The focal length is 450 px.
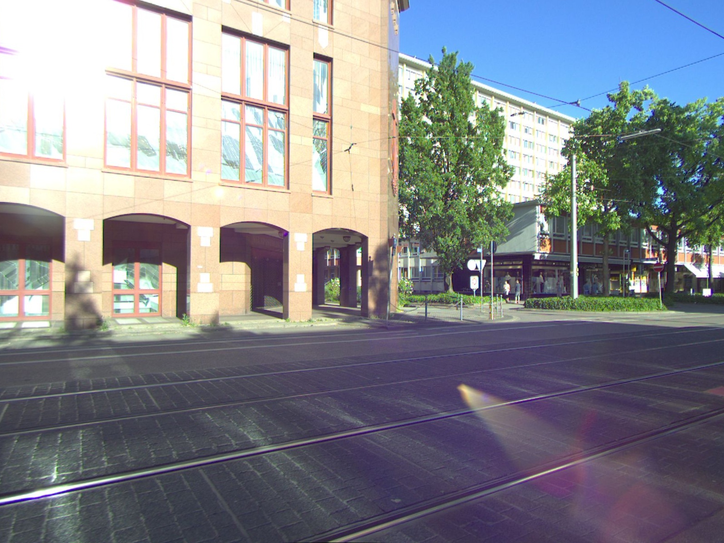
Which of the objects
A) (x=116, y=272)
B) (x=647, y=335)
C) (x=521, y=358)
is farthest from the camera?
(x=116, y=272)

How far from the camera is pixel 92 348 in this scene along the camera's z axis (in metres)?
8.94

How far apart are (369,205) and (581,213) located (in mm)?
21981

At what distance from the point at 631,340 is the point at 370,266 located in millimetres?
10581

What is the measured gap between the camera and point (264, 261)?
2299cm

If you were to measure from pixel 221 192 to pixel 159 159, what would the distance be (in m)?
2.26

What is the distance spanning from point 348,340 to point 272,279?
549 inches

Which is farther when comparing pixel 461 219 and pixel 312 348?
pixel 461 219

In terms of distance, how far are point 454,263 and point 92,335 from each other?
32.1 m

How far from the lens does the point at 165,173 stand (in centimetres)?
1462

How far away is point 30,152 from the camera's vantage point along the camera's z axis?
41.1 ft

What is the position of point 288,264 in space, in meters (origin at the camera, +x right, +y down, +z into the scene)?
(-2.88, -0.25, 17.16)

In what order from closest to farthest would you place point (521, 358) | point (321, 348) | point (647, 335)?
point (521, 358)
point (321, 348)
point (647, 335)

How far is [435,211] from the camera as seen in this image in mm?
37368

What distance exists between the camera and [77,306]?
13.2m

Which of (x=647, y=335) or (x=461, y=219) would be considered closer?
(x=647, y=335)

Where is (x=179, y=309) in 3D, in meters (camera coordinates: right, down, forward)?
(-6.21, 1.23, 14.82)

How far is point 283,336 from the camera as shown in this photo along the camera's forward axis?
11312mm

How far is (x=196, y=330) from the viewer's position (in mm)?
13021

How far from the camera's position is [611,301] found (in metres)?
29.1

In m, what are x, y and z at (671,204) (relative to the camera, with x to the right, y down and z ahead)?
(26.45, -5.52, 39.81)

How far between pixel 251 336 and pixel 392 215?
2819 cm

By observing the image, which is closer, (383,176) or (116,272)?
(116,272)
